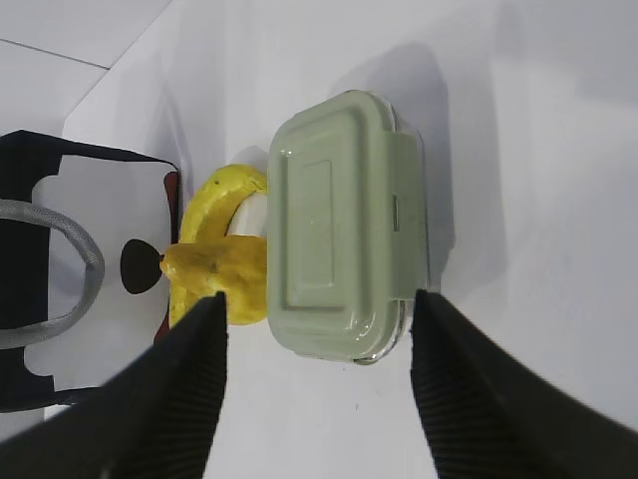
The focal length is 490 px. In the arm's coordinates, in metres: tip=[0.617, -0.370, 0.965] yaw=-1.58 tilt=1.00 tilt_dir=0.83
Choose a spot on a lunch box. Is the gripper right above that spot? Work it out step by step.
Lunch box: pixel (340, 219)
Where the gripper would land: (569, 315)
Gap right in the picture ≈ -0.083 m
Gap up in the picture ≈ 0.048 m
Picture right, in the arm's axes = (cos(yaw), sin(yaw)) = (cos(-1.58), sin(-1.58)) = (-0.009, -1.000)
Picture up, in the arm's axes = (-sin(yaw), cos(yaw)) = (1.000, -0.009)
Move = gap right × picture right + gap up × picture up = -0.083 × (-0.009, -1.000) + 0.048 × (1.000, -0.009) = (0.049, 0.083) m
New position = tip + move = (0.617, -0.370) + (0.049, 0.083) = (0.666, -0.287) m
Length of the move = √(0.049² + 0.083²) = 0.096 m
Lined up (within 0.02 m)? 0.096 ≥ 0.02, so no
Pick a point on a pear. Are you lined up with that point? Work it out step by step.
Pear: pixel (225, 269)
Where the gripper would land: (569, 315)
Gap right in the picture ≈ -0.202 m
Gap up in the picture ≈ 0.030 m
Picture right, in the arm's axes = (cos(yaw), sin(yaw)) = (cos(-1.58), sin(-1.58)) = (-0.009, -1.000)
Picture up, in the arm's axes = (-sin(yaw), cos(yaw)) = (1.000, -0.009)
Move = gap right × picture right + gap up × picture up = -0.202 × (-0.009, -1.000) + 0.030 × (1.000, -0.009) = (0.032, 0.202) m
New position = tip + move = (0.617, -0.370) + (0.032, 0.202) = (0.649, -0.168) m
Length of the move = √(0.032² + 0.202²) = 0.205 m
Lined up (within 0.02 m)? 0.205 ≥ 0.02, so no
